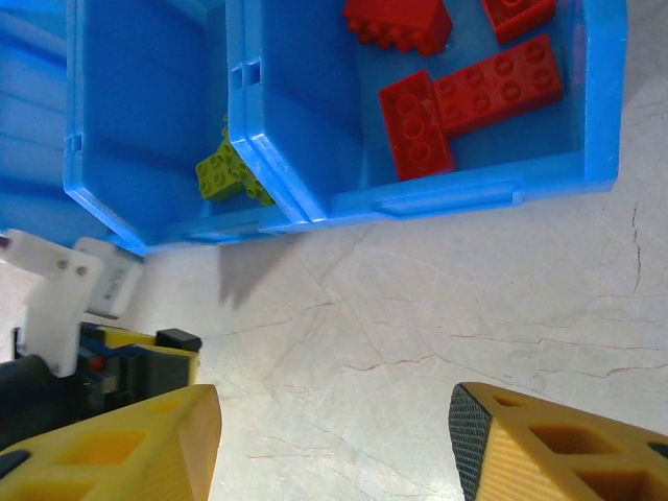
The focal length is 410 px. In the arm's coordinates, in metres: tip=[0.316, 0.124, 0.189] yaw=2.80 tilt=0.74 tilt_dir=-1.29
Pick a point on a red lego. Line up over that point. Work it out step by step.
Red lego: at (409, 25)
Where the gripper would land: (474, 339)
Error right in the picture ≈ -0.020 m
Error up in the picture ≈ 0.187 m
Picture right, in the arm's axes = (cos(yaw), sin(yaw)) = (cos(2.80), sin(2.80)) = (-0.942, 0.335)
Picture up, in the arm's axes = (-sin(yaw), cos(yaw)) = (-0.335, -0.942)
Move = error right × picture right + error up × picture up = -0.020 × (-0.942, 0.335) + 0.187 × (-0.335, -0.942) = (-0.044, -0.183) m
New position = tip + move = (0.316, 0.124) + (-0.044, -0.183) = (0.272, -0.059) m
Distance to move = √((-0.044)² + (-0.183)²) = 0.188 m
Lined up already (within 0.02 m)? 0.188 ≥ 0.02, so no
